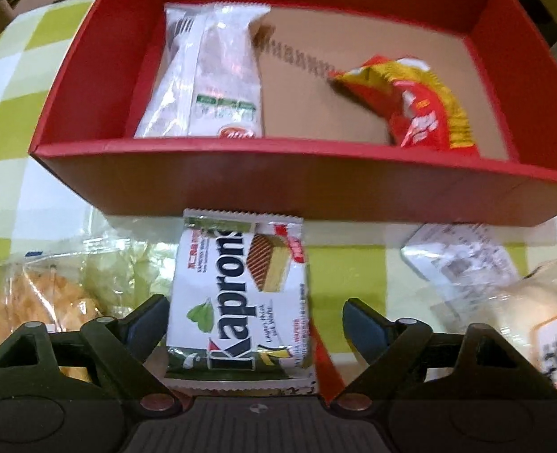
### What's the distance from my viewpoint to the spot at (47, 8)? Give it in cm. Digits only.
21.8

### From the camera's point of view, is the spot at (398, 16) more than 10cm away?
yep

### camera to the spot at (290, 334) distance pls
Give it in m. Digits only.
0.130

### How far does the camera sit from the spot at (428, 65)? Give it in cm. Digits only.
21.5

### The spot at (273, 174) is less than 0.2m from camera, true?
yep

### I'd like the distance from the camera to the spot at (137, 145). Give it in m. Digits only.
0.104

